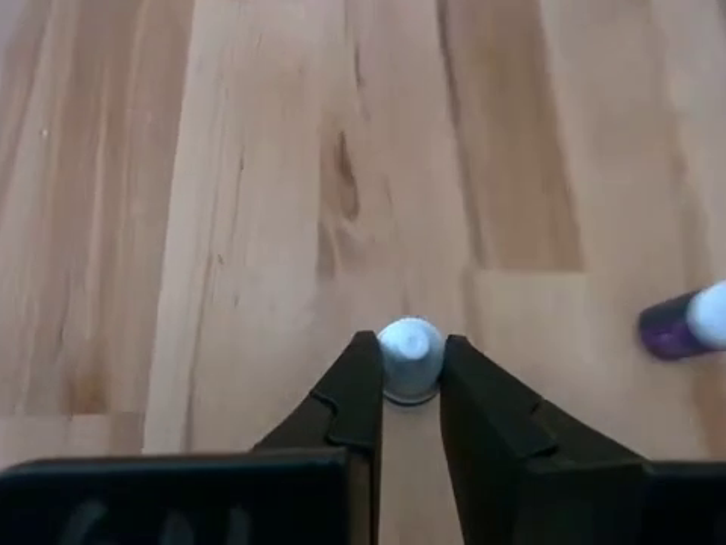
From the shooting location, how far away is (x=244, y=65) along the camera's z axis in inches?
6.59

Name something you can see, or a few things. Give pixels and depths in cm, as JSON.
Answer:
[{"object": "small food coloring bottle", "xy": [409, 361], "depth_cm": 9.9}]

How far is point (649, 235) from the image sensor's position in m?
0.168

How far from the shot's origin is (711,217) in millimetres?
175

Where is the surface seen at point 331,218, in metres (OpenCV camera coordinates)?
(-0.010, -0.017, 0.154)

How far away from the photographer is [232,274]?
0.472 ft

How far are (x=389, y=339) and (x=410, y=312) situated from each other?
0.046 metres

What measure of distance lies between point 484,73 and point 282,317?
0.118m

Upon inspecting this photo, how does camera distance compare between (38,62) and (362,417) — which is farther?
(38,62)

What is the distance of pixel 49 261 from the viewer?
138 millimetres

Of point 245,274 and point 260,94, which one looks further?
point 260,94

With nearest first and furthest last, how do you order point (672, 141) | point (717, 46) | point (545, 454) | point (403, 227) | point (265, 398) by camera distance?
point (545, 454) → point (265, 398) → point (403, 227) → point (672, 141) → point (717, 46)

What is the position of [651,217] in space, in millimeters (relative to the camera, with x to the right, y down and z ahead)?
(103, -20, 171)

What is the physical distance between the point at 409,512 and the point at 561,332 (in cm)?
7.1

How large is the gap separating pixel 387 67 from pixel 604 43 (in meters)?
0.094

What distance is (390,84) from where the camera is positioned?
174 millimetres

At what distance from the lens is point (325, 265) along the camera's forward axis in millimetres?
149

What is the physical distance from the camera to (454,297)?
5.94 inches
